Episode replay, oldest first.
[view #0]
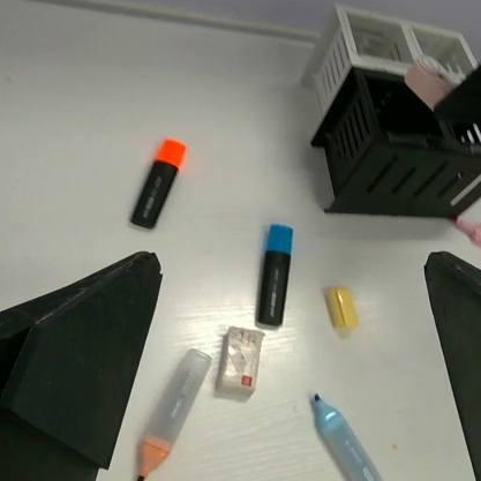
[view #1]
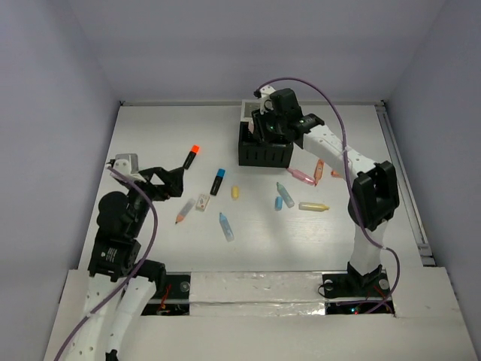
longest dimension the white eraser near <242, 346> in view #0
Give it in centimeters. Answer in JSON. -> {"value_cm": 5.5}
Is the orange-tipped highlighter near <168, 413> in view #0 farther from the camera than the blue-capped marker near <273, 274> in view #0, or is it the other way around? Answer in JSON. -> {"value": "blue-capped marker"}
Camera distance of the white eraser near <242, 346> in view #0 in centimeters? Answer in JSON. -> {"value_cm": 39.3}
